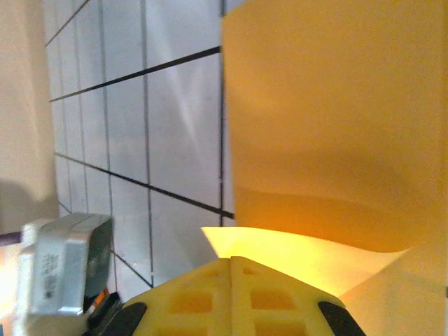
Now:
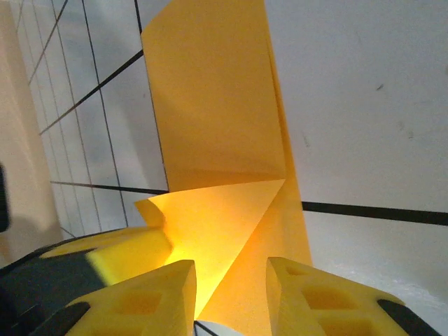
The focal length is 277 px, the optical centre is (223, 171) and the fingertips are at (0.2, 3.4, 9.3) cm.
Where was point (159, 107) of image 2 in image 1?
[233, 114]
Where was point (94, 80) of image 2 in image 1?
[140, 63]
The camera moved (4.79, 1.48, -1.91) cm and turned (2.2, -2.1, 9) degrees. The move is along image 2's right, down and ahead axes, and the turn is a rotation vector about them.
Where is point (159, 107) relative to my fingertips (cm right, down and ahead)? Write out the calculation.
Match in image 1: (233, 114)
Lens distortion: small
Corrected for the turn = (233, 114) rotated by (-2.2, 2.1, -9) degrees = (235, 123)
Shift in x = 235 − 159 = 76 px
Pixels from centre = 235 − 223 = 12 px
Depth = (focal length × move right − pixels from centre × move ahead) ÷ shift = (277 × 4.79 − 12 × (-1.91)) ÷ 76 = (1326.83 − (-22.92)) ÷ 76 = 1349.75 ÷ 76 = 17.8 cm
Right of the camera = (x − centre x) × depth ÷ focal length = (159 − 223) × 17.8 ÷ 277 = -4.1 cm
Down from the camera = (y − centre y) × depth ÷ focal length = (107 − 171) × 17.8 ÷ 277 = -4.1 cm
Offset = (right, down, depth) − fingertips = (-4.1, -4.1, 17.8) − (0.2, 3.4, 9.3) = (-4.3, -7.5, 8.5) cm
Between the fingers? no
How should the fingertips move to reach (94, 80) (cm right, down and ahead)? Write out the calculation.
Match in image 1: (140, 63)
Lens distortion: small
Corrected for the turn = (140, 63) rotated by (-2.2, 2.1, -9) degrees = (137, 89)
Shift in x = 137 − 94 = 43 px
Pixels from centre = 137 − 223 = -86 px
Depth = (focal length × move right − pixels from centre × move ahead) ÷ shift = (277 × 4.79 − (-86) × (-1.91)) ÷ 43 = (1326.83 − 164.26) ÷ 43 = 1162.57 ÷ 43 = 27.0 cm
Right of the camera = (x − centre x) × depth ÷ focal length = (94 − 223) × 27.0 ÷ 277 = -12.6 cm
Down from the camera = (y − centre y) × depth ÷ focal length = (80 − 171) × 27.0 ÷ 277 = -8.9 cm
Offset = (right, down, depth) − fingertips = (-12.6, -8.9, 27.0) − (0.2, 3.4, 9.3) = (-12.8, -12.3, 17.7) cm
Between the fingers? no
